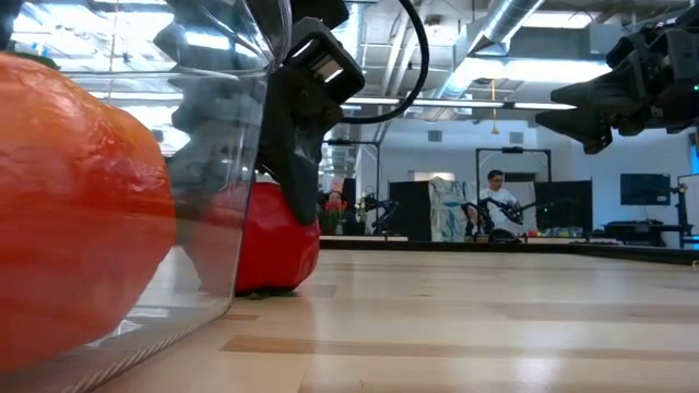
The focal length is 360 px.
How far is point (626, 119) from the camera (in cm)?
40.1
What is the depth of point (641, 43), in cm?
39.0
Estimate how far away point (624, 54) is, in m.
0.410
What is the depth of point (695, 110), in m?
0.366
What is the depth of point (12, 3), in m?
0.377
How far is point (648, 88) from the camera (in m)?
0.341
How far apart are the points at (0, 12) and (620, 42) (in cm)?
67.6
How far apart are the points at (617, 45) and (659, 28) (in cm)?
4.5
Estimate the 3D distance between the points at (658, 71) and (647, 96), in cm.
2.3
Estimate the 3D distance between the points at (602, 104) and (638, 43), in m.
0.099
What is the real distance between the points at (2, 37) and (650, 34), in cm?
68.5
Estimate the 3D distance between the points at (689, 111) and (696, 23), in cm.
10.6
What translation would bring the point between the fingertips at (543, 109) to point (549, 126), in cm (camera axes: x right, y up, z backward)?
2.1, -1.5, -2.3
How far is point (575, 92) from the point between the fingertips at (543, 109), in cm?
4.3
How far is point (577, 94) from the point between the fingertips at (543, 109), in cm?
4.4
